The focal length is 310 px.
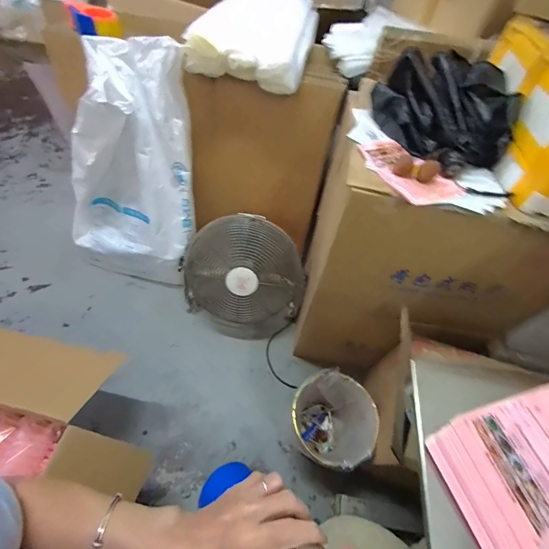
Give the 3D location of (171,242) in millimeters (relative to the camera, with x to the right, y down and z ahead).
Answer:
(-354, -108, 1049)

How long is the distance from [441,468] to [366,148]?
482 millimetres

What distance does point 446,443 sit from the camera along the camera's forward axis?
342 mm

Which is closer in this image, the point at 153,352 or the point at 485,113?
the point at 485,113

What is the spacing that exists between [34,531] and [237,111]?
984 millimetres

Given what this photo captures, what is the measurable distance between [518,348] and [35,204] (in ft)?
6.225

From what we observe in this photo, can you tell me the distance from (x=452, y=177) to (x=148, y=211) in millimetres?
872

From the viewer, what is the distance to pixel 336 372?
84.1 centimetres

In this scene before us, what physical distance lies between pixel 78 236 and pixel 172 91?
2.242 feet

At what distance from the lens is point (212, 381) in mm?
1069

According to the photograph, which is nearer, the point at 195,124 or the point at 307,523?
the point at 307,523

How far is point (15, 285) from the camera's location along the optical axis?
1.166 m

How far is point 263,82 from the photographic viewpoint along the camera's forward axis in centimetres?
76.1

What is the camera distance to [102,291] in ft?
3.939

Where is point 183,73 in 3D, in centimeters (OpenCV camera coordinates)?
(-23.2, -51.3, 78.3)

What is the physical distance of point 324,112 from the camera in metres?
0.909

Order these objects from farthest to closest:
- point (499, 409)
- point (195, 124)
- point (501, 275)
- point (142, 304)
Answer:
point (142, 304)
point (195, 124)
point (501, 275)
point (499, 409)

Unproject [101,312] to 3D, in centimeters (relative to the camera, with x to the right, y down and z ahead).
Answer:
(-66.0, 14.5, 116.5)

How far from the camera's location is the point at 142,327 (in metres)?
1.171

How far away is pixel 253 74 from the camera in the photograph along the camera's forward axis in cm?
73.9

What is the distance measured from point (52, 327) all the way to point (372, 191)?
1.193 m

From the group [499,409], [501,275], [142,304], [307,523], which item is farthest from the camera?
[142,304]

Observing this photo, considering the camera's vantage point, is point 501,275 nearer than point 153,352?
Yes
